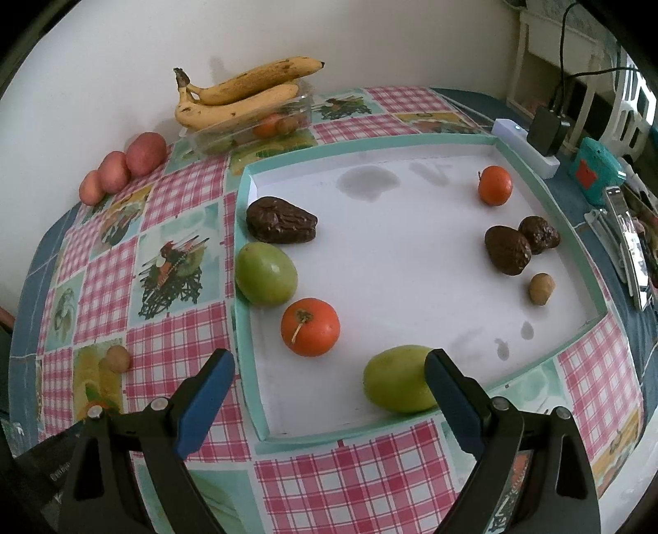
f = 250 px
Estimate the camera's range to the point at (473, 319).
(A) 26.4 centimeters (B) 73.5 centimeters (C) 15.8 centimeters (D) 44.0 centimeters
(C) 15.8 centimeters
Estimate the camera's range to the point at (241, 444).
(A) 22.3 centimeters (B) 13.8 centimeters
(B) 13.8 centimeters
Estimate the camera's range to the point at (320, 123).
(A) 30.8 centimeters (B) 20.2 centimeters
(A) 30.8 centimeters
